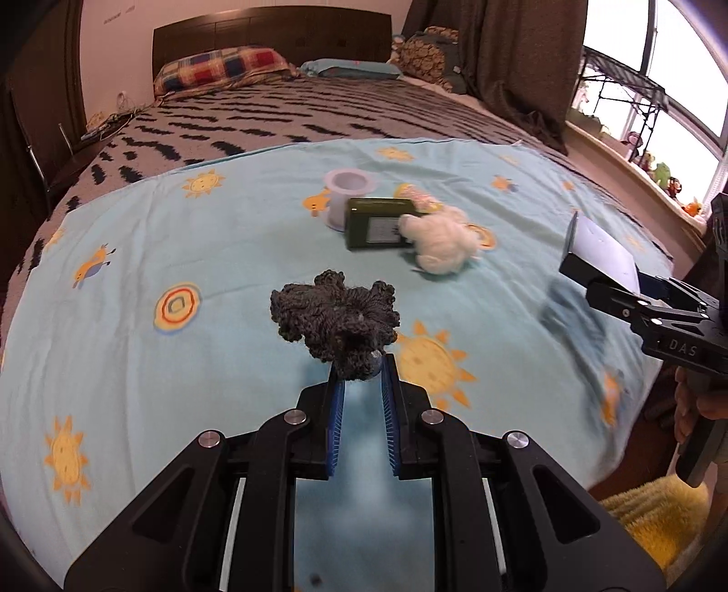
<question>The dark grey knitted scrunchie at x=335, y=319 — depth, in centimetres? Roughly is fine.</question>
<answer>11</answer>
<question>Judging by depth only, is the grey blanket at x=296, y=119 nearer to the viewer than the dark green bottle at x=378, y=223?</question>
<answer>no</answer>
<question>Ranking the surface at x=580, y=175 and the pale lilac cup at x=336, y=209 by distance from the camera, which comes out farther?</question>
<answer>surface at x=580, y=175</answer>
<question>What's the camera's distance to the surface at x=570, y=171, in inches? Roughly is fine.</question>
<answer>24</answer>
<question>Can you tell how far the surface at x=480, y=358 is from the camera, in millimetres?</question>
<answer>182</answer>
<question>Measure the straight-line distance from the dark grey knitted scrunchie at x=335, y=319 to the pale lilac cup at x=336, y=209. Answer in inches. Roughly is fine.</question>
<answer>6</answer>
